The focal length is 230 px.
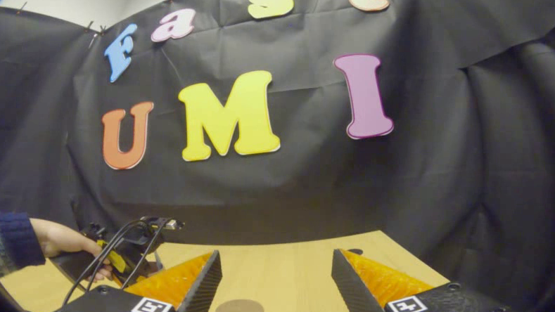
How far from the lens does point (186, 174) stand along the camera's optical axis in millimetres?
756

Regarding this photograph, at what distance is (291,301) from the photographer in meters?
0.37

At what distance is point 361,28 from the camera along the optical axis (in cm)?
66.0

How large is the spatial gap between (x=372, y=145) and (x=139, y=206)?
35.09 inches

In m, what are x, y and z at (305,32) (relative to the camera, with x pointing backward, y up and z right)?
(-0.722, 0.521, 0.105)

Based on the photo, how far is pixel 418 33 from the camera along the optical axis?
0.60m

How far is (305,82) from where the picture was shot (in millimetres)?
690

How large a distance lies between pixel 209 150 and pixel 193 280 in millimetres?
680

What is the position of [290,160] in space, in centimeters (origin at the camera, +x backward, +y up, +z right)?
(-68.9, -1.6, 4.1)

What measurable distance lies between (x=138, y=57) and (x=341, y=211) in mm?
1177

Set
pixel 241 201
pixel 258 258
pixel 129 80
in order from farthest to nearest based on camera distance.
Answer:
1. pixel 129 80
2. pixel 241 201
3. pixel 258 258

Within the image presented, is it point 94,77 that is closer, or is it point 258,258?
point 258,258

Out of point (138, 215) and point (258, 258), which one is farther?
point (138, 215)

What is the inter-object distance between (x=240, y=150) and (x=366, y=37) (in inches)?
24.77

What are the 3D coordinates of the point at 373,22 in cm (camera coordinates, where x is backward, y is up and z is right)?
(-64.3, 56.2, 35.7)

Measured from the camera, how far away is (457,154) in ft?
1.95

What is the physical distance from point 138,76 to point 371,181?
3.558 feet

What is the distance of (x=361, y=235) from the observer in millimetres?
681

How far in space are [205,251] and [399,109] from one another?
2.765 ft

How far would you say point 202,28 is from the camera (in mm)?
816

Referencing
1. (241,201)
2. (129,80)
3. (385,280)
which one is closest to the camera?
(385,280)

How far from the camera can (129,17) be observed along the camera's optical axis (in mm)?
915
